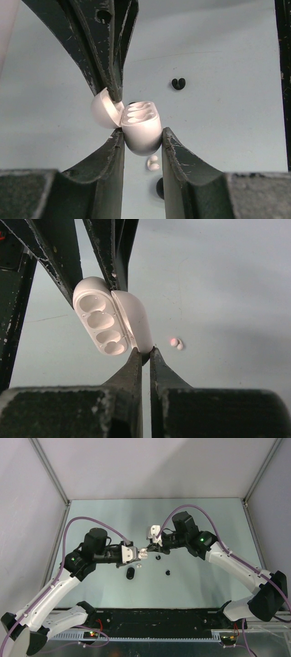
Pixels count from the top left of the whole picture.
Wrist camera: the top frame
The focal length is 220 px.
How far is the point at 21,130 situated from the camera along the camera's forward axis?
0.546 metres

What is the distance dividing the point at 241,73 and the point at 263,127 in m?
0.102

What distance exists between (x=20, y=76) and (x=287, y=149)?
2.104 ft

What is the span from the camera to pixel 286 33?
1.225 feet

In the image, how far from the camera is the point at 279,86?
358 millimetres

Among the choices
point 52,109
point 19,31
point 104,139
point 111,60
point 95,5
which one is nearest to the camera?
point 95,5

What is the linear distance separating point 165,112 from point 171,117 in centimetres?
1.7

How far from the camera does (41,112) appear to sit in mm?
537

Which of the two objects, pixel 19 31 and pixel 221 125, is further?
pixel 19 31

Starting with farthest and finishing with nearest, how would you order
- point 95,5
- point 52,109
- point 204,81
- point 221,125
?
1. point 52,109
2. point 204,81
3. point 221,125
4. point 95,5

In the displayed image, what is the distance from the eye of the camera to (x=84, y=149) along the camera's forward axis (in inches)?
18.35

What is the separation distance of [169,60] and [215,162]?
0.215 meters

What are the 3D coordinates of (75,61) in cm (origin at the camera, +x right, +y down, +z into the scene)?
(-4.6, -3.2, 14.3)

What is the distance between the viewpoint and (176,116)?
0.409 metres

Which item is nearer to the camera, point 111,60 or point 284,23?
point 111,60

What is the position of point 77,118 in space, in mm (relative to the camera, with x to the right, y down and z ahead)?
(-152, 20, 492)

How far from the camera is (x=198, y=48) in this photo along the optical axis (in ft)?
1.395

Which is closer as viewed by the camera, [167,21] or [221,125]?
[221,125]

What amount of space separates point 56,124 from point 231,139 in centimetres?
38.3

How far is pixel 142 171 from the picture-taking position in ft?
1.338

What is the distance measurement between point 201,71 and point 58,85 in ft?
1.134

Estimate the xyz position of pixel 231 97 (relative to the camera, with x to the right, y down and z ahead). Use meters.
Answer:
(0.151, -0.020, 0.382)

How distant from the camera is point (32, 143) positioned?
0.524 metres
